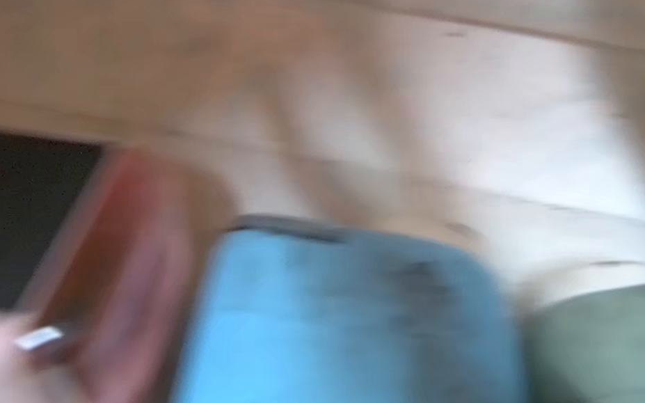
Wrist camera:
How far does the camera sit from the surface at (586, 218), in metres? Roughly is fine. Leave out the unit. 0.27
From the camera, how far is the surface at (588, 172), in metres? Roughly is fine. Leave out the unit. 0.27
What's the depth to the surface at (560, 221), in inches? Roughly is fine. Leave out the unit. 11
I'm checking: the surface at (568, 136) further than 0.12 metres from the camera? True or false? True.
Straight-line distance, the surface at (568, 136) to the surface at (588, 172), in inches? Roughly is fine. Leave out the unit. 1
